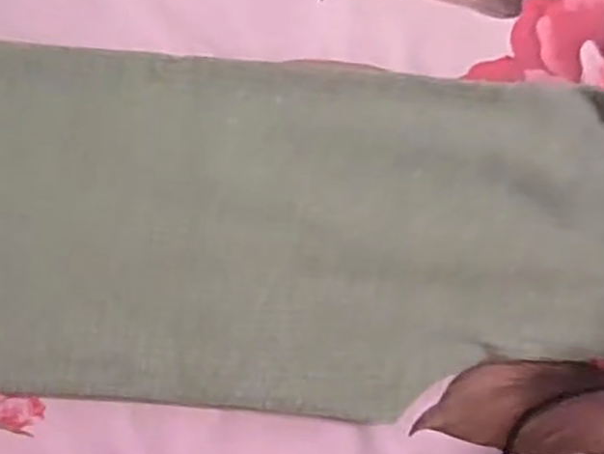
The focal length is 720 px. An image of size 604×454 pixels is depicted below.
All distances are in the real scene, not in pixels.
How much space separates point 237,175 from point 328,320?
133 millimetres

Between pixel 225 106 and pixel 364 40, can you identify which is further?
pixel 364 40

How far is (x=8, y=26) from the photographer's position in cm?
58.3

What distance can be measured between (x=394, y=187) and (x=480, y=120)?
9.0cm

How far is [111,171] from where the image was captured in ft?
1.856

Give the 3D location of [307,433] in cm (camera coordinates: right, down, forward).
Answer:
(0.4, 15.9, 55.0)

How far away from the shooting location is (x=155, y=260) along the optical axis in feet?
1.806

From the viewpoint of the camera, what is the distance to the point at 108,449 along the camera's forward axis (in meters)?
0.520

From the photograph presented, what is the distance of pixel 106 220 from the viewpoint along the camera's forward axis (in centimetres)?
55.4

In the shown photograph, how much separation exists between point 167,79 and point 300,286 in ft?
0.634

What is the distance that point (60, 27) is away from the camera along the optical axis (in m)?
0.598

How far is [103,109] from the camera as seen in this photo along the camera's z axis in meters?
0.575

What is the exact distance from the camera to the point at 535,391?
0.594 m

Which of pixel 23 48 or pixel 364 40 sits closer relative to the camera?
pixel 23 48

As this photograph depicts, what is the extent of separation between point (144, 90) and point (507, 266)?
313 millimetres

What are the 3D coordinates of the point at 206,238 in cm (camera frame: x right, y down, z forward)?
(-7.5, 0.9, 56.2)

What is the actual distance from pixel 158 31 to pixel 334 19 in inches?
5.73

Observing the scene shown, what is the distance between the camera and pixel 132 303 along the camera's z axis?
0.535m

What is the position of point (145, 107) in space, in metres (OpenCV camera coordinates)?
(-0.125, -0.092, 0.579)

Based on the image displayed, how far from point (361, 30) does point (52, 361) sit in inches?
14.63
